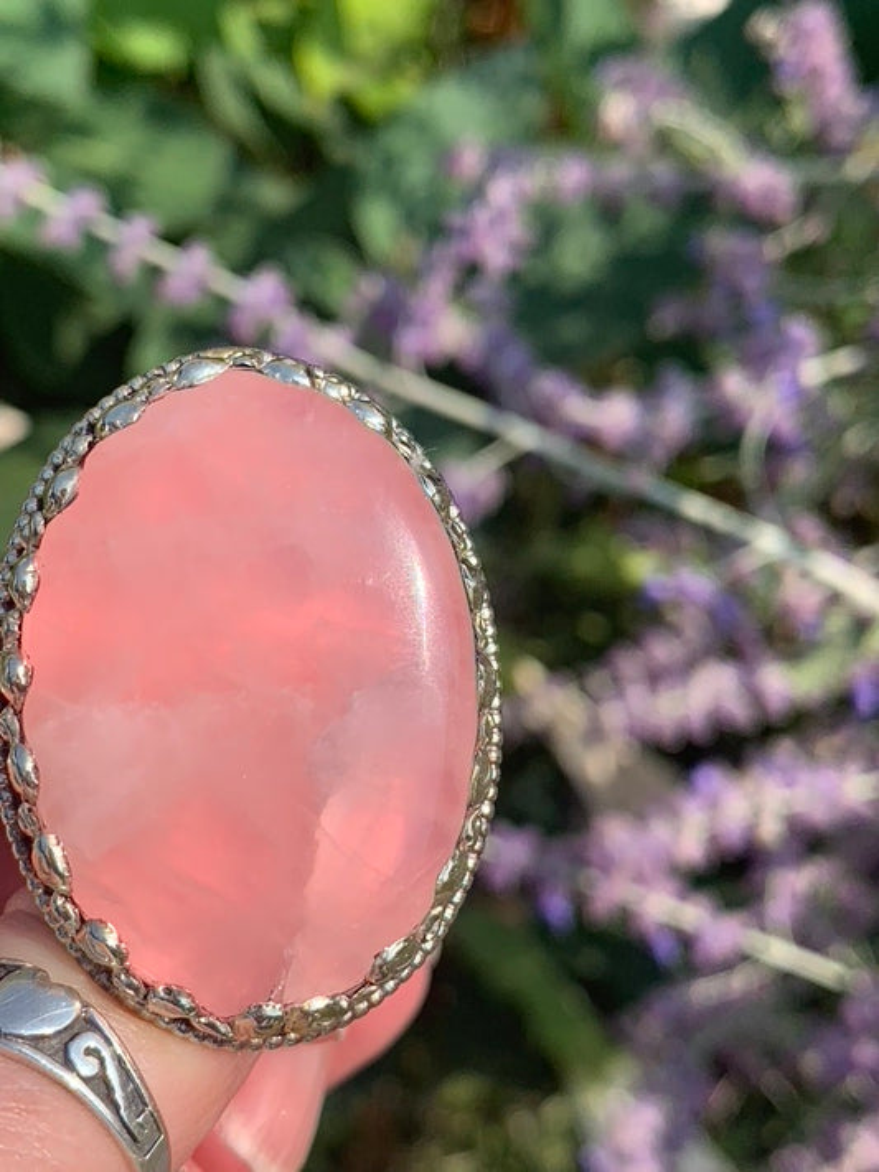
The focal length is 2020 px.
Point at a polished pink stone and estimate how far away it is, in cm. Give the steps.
Location: (251, 693)
Edge pixels: (236, 371), (266, 994)
Apparent size = √((266 - 236)² + (994 - 371)²) = 624 px
Real size ≈ 4.7 cm
Depth = focal length · real size / apparent size = 2020 · 4.7 / 624 = 15.2 cm
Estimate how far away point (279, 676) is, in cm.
15.2
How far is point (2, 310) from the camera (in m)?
0.226
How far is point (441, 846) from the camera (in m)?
0.157
